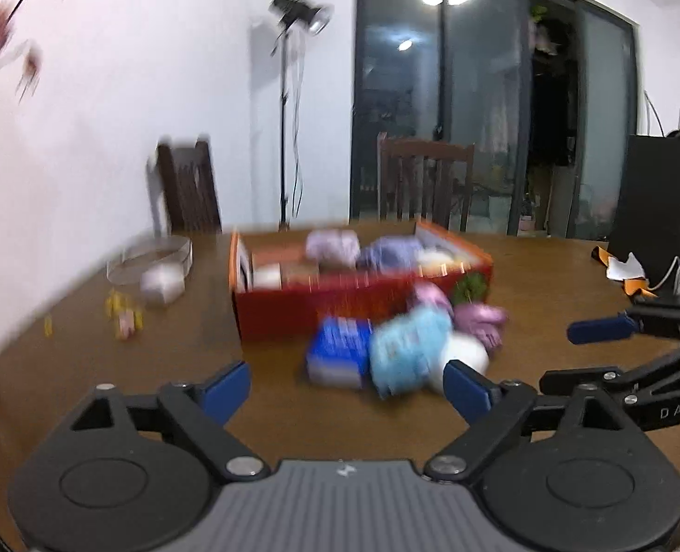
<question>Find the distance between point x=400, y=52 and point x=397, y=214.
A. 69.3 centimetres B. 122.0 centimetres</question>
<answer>B</answer>
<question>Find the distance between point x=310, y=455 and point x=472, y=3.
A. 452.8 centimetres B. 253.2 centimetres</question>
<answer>B</answer>
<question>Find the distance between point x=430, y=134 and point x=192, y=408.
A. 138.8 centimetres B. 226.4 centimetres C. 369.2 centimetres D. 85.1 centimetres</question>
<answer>B</answer>
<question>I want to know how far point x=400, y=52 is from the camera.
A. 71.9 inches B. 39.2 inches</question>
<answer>A</answer>
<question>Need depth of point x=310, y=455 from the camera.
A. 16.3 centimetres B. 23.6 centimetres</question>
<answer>B</answer>
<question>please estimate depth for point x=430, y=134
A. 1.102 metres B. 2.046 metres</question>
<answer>B</answer>
